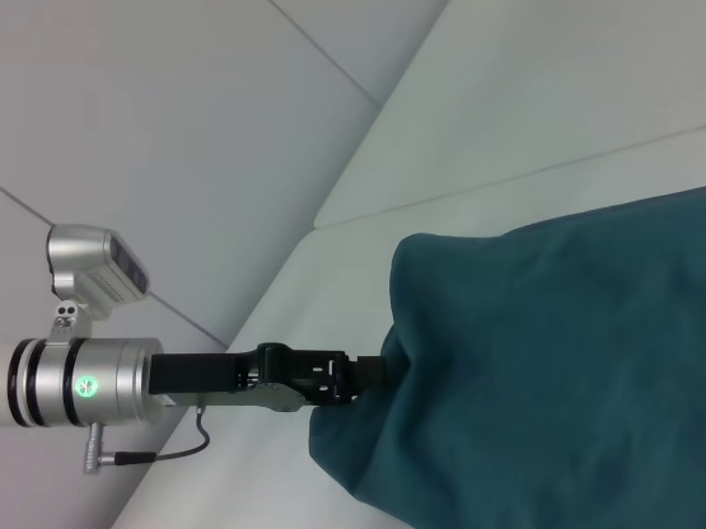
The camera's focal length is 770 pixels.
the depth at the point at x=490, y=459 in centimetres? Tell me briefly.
About 42.4 cm.
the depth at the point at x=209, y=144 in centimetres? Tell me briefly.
About 96.1 cm.
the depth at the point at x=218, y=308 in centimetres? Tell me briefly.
About 96.7 cm.
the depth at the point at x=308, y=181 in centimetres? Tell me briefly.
About 102.8 cm.
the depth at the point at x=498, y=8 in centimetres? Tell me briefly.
About 93.8 cm.
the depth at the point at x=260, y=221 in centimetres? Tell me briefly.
About 99.4 cm.
